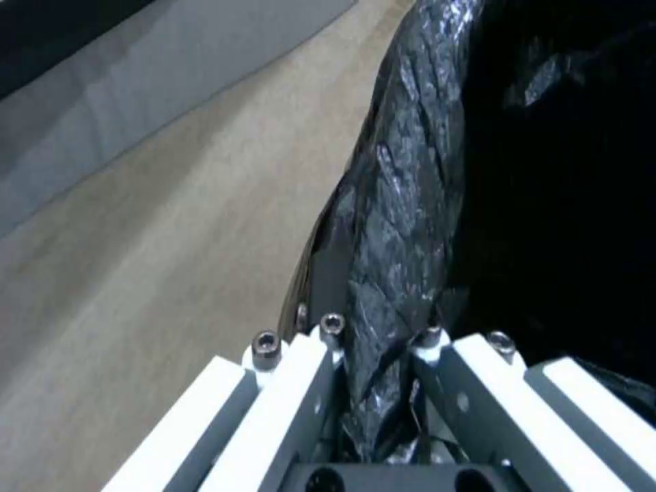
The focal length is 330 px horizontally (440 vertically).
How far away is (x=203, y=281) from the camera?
1.559ft

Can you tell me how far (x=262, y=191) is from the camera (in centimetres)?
57.0

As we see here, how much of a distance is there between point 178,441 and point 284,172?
0.552 metres

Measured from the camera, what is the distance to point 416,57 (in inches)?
4.58

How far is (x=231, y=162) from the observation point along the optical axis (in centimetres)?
58.4

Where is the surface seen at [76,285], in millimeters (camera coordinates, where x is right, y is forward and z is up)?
(-331, 432, -42)

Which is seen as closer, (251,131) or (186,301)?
(186,301)

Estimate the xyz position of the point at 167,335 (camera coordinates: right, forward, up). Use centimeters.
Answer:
(-20.9, 43.2, -9.0)

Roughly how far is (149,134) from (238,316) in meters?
0.292

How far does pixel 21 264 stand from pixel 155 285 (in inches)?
6.45

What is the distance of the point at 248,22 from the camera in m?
0.615

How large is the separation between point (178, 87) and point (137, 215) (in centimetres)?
18.0

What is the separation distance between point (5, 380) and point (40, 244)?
0.139 m

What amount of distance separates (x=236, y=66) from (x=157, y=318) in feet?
1.288

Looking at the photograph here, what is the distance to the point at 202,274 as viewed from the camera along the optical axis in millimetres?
479

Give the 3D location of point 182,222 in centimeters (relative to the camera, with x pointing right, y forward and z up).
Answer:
(-22.4, 51.1, 2.4)

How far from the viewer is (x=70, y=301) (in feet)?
1.386

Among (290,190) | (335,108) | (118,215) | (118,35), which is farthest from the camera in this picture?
(335,108)

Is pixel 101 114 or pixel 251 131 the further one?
pixel 251 131

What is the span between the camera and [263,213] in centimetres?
55.2

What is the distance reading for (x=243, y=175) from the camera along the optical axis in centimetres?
57.8

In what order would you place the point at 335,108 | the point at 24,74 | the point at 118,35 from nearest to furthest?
the point at 24,74 < the point at 118,35 < the point at 335,108

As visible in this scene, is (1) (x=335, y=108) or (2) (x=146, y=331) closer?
(2) (x=146, y=331)
